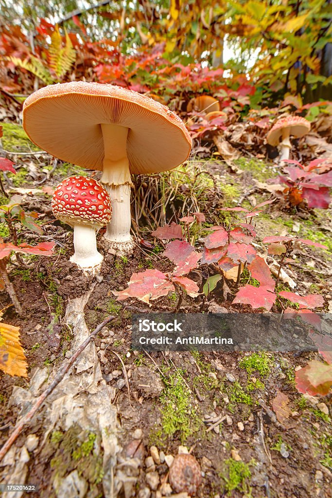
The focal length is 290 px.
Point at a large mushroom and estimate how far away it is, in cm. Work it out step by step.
Location: (108, 138)
Edge pixels: (38, 90), (159, 171)
Apparent size = √((159 - 38)² + (171 - 90)²) = 146 px
Real size ≈ 14.9 cm
Depth = focal length · real size / apparent size = 290 · 14.9 / 146 = 29.6 cm
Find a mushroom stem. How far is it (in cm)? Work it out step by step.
Location: (117, 187)
Edge pixels: (113, 124), (122, 254)
Apparent size = √((122 - 113)² + (254 - 124)²) = 130 px
Real size ≈ 14.3 cm
Depth = focal length · real size / apparent size = 290 · 14.3 / 130 = 31.9 cm
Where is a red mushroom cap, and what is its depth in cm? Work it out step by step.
Location: (81, 202)
Edge pixels: (53, 194), (111, 209)
Apparent size = √((111 - 53)² + (209 - 194)²) = 60 px
Real size ≈ 5.6 cm
Depth = focal length · real size / apparent size = 290 · 5.6 / 60 = 27.1 cm
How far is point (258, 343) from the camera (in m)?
0.26
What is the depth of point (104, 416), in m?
0.21
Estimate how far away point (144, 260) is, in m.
0.33
